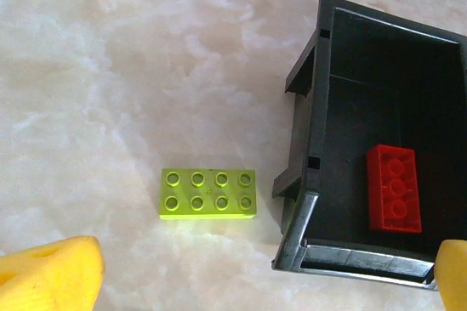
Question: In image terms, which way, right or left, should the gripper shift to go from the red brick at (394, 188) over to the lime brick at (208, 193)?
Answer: left

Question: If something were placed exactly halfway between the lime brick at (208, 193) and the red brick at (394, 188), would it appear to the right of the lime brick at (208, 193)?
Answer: yes

